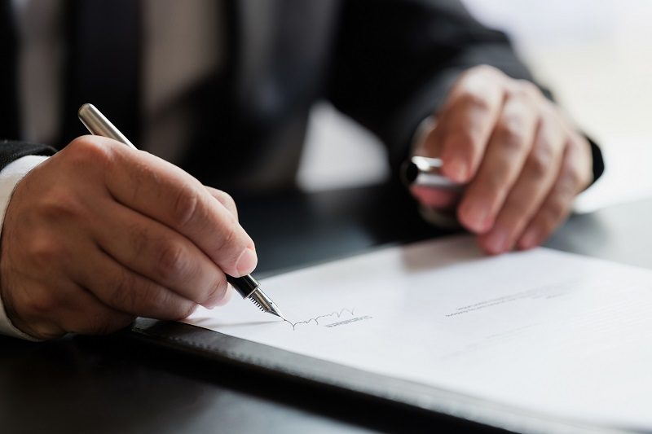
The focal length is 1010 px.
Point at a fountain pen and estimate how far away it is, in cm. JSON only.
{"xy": [115, 133], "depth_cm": 42.7}
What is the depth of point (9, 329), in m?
0.412
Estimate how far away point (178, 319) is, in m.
0.415
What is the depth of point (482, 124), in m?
0.567
